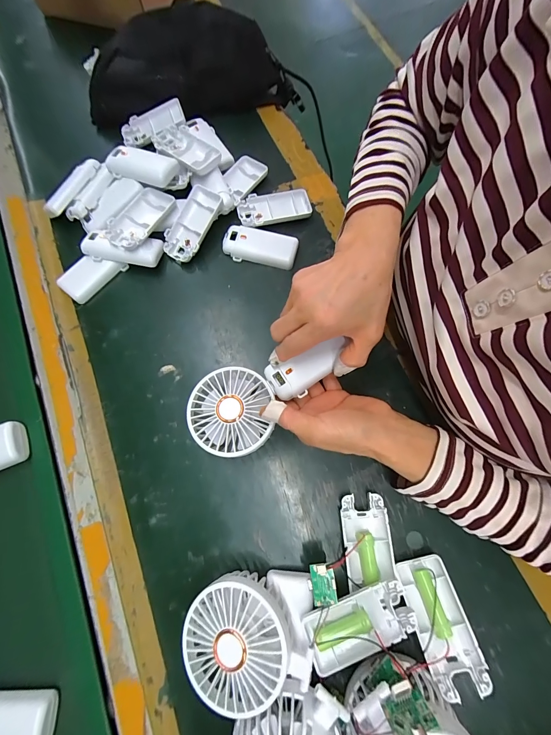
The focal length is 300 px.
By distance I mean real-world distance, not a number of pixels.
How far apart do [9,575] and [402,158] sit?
60.8cm

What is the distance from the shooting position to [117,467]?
1.038ft

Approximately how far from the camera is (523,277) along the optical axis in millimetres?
194

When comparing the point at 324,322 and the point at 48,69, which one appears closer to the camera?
the point at 324,322

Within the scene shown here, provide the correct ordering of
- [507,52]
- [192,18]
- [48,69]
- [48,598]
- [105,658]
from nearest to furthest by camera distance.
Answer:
[507,52]
[105,658]
[48,598]
[192,18]
[48,69]

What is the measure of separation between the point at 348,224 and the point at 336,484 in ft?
0.838

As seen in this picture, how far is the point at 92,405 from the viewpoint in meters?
0.336

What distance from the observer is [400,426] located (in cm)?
25.9

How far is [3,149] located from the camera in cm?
45.5

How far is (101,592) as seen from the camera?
286 millimetres

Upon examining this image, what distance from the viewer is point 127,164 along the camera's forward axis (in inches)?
15.31

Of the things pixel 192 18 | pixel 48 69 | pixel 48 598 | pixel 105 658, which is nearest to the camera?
pixel 105 658

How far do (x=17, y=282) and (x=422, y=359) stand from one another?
500 mm

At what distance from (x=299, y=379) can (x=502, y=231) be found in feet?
0.624

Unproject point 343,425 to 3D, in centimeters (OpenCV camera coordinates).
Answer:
(5.5, 4.8, 24.5)

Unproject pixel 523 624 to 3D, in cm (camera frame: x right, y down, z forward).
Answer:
(22.8, 23.6, 27.6)

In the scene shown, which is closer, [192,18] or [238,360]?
[238,360]

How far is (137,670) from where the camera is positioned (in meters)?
0.267

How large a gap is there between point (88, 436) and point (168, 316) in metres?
0.161

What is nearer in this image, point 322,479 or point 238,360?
point 322,479

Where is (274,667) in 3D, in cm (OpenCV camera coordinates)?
(0.0, 22.5, 22.5)

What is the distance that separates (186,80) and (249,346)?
0.404 metres

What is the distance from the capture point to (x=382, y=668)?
0.234 meters
